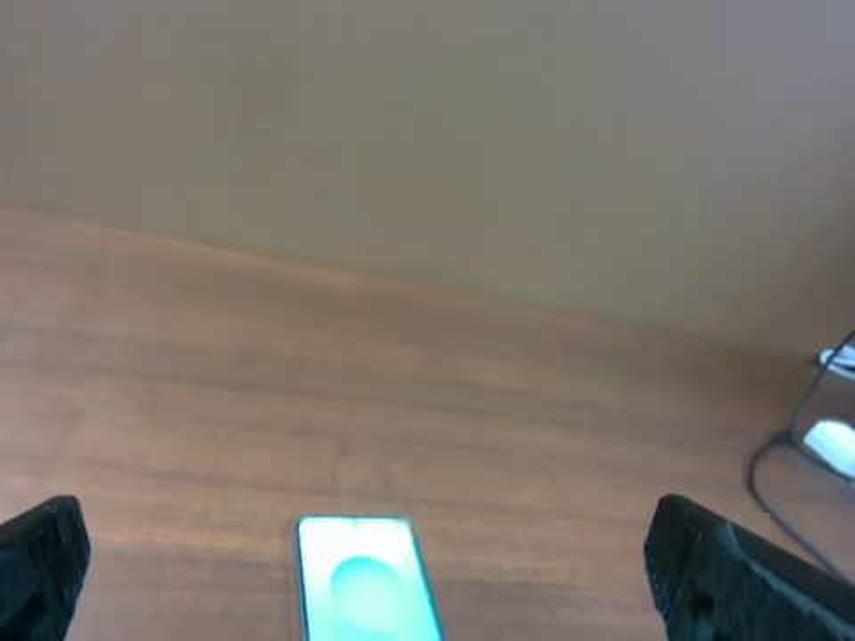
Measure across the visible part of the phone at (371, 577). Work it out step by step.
Actual size: about 7.0 cm
Opposite edges: (300, 577), (426, 577)
Apparent size = 426 - 300 = 126 px
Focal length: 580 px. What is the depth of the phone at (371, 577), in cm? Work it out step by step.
Distance = focal length * actual size / apparent size = 580 * 7.0 / 126 = 32.2 cm
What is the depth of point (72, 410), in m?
0.358
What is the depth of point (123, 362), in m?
0.411
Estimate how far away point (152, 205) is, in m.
0.584
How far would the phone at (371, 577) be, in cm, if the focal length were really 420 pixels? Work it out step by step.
Distance = focal length * actual size / apparent size = 420 * 7.0 / 126 = 23.3 cm
